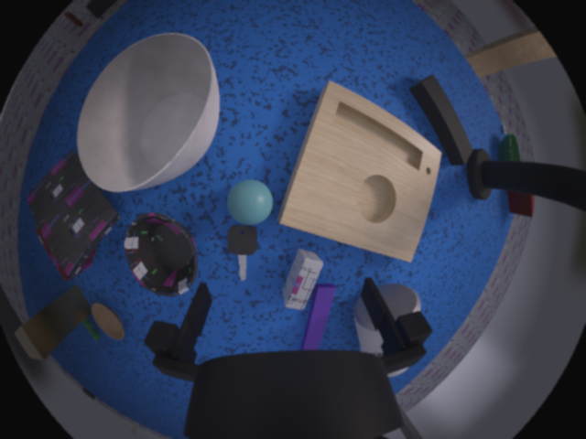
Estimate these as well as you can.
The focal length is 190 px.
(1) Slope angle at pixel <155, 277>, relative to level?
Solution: roughly 70 deg
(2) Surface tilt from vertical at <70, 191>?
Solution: roughly 52 deg
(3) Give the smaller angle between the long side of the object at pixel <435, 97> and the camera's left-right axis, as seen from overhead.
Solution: roughly 49 deg
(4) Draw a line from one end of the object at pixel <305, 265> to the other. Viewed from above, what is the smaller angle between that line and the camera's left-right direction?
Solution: roughly 70 deg
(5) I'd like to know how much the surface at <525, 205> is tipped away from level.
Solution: roughly 90 deg
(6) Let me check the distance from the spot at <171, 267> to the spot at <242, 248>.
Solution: roughly 3 inches
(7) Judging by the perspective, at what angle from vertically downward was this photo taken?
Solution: roughly 14 deg
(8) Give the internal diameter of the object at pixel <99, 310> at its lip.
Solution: roughly 2 inches
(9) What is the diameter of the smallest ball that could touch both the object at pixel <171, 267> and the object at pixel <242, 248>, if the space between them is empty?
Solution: roughly 1 inch
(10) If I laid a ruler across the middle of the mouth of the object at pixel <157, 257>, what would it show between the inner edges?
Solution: roughly 3 inches
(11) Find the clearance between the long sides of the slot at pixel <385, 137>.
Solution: roughly 1 inch
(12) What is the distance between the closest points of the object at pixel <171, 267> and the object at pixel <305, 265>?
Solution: roughly 3 inches
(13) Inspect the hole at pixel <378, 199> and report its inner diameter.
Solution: roughly 2 inches
